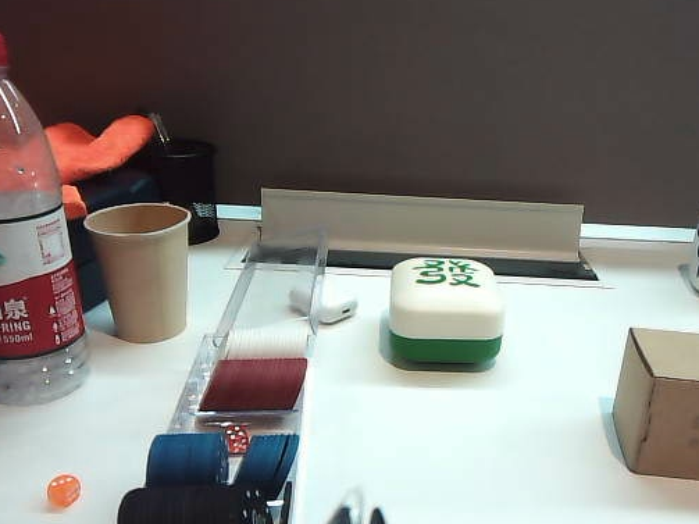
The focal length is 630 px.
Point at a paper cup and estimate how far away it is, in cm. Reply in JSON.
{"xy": [139, 238], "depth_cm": 45.0}
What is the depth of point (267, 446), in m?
0.329
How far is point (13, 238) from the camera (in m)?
0.367
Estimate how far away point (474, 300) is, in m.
0.459
